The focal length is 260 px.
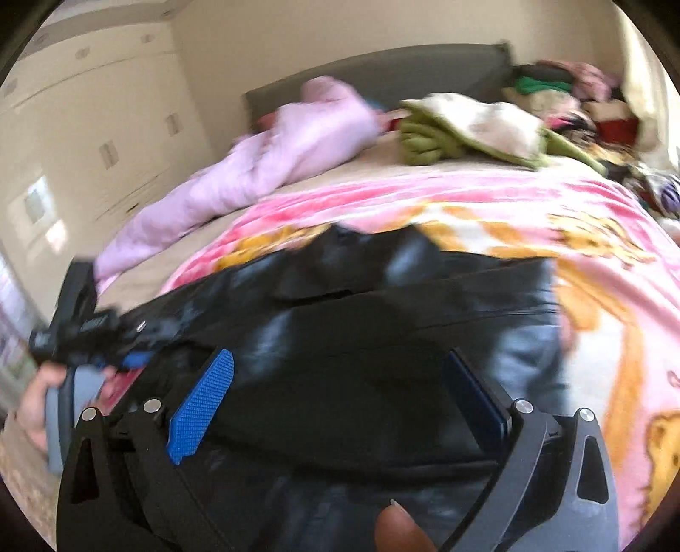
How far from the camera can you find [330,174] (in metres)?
0.849

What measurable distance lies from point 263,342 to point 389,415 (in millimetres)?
140

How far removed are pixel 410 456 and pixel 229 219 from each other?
790mm

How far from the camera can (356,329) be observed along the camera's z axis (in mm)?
223

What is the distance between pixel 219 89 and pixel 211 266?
249.3cm

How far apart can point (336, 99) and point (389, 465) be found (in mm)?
1098

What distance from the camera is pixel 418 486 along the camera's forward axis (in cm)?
12.5

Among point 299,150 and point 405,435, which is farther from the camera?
point 299,150

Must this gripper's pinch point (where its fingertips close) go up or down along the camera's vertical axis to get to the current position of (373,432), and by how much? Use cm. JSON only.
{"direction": "down", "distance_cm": 6.2}

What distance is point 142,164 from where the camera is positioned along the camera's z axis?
1.627m

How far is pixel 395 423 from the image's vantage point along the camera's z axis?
5.73 inches

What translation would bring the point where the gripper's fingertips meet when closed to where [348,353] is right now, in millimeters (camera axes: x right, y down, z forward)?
(7, 25, 79)

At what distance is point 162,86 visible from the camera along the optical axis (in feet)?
5.211

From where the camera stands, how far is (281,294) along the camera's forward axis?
301 millimetres

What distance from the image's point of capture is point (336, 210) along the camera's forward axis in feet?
1.673

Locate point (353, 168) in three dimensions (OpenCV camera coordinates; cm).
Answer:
(5.1, -37.6, 83.5)

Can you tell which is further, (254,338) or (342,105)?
(342,105)

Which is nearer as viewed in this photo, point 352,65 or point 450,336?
point 450,336

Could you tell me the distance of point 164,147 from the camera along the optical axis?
1813mm

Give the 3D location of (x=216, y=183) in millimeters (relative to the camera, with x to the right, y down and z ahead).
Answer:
(-390, -303, 728)

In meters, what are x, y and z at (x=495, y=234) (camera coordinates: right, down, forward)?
(0.225, -0.063, 0.322)

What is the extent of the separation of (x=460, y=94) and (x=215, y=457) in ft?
6.503

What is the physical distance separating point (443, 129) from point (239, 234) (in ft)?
2.120

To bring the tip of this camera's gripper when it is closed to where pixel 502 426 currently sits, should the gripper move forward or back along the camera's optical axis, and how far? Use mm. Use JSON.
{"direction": "back", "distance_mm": 71}

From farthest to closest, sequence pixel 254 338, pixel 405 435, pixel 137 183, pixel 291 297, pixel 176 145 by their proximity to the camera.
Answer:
1. pixel 176 145
2. pixel 137 183
3. pixel 291 297
4. pixel 254 338
5. pixel 405 435

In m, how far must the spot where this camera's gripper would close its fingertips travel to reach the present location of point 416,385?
0.073

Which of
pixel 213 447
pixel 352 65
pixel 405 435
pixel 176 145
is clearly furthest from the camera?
pixel 176 145
